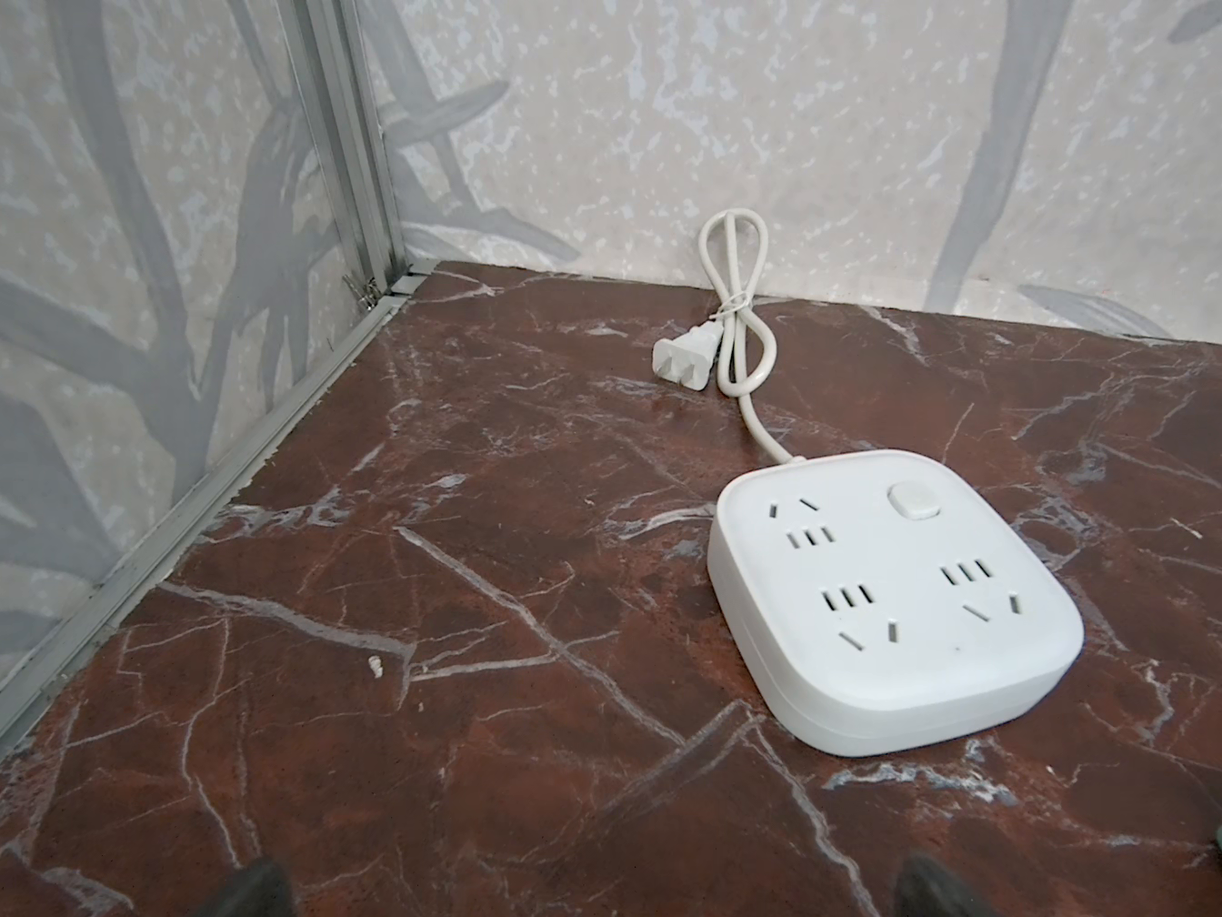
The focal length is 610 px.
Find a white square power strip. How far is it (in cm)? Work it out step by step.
Position in the image: (902, 619)
Edges: (735, 637), (1035, 555)
Size in the image = sqrt((1035 - 735)**2 + (637 - 555)**2) = 311 px
Physical size ~ 10.2 cm
Depth = focal length * physical size / size in the image = 610 * 10.2 / 311 = 20.0 cm
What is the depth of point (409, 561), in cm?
24.2
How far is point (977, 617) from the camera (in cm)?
18.5
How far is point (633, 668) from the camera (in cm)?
21.0
